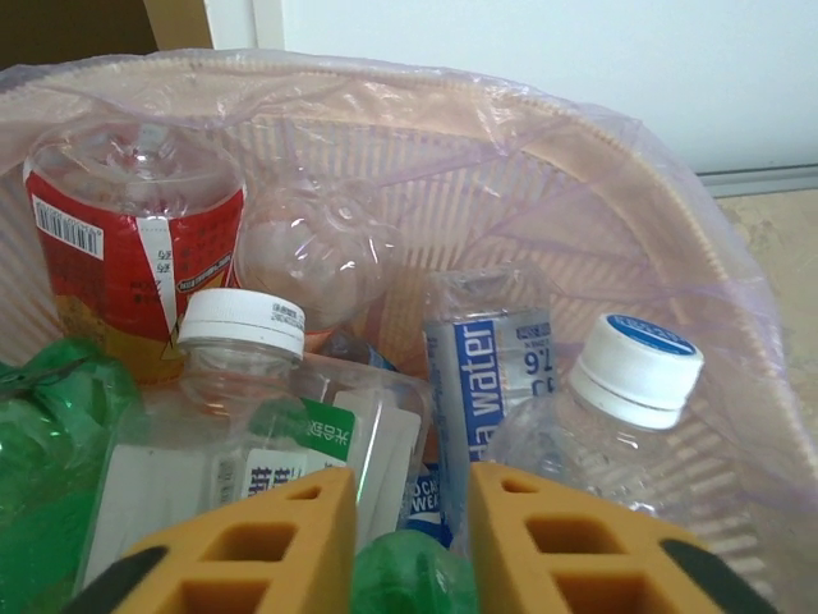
| L/R of the white-capped bottle at (244,326) w.r.t. gripper | left |
| the blue-capped bottle at (635,371) depth estimate (inches) | 5 |
| the red-labelled bottle at (134,244) forward distance from tips along the approach axis (inches) | 3 |
| the red-labelled bottle at (134,244) in-plane end effector correction (inches; use signs: + is right and down) | (-3, -1) |
| tool tip to the white-capped bottle at (244,326) along axis (inches) | 3 |
| lateral correction for the blue-capped bottle at (635,371) | right |
